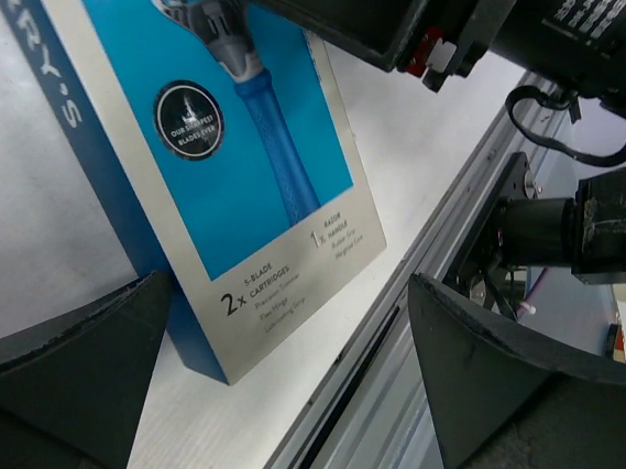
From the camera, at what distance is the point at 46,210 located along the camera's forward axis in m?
0.149

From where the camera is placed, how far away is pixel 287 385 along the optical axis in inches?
8.96

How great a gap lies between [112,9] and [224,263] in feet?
0.298

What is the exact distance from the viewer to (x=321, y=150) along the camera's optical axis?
0.644ft

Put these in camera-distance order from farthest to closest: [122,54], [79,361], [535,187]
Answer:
[535,187] → [122,54] → [79,361]

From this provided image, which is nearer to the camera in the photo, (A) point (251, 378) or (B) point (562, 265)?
(A) point (251, 378)

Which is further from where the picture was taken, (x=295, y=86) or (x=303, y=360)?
(x=303, y=360)

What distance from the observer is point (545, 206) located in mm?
367

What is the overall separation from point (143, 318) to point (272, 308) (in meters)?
0.060

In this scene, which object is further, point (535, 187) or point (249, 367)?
point (535, 187)

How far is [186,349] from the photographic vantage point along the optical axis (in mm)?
174

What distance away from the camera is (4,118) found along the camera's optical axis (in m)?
0.140

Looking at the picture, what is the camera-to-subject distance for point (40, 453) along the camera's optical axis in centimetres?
7.7

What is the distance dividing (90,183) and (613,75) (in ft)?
0.618

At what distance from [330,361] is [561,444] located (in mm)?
196

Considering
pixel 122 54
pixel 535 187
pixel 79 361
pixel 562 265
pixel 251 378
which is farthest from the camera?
pixel 535 187

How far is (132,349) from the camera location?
11.7 centimetres

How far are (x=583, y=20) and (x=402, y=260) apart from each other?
0.190 m

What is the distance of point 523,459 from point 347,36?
0.352 feet

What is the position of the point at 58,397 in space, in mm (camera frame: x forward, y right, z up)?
(82, -49, -32)

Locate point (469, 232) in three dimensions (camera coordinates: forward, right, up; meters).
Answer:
(0.374, 0.134, 0.001)

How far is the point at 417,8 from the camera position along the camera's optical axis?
0.109 meters

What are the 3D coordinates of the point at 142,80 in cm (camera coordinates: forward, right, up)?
(13.9, -5.6, 5.0)
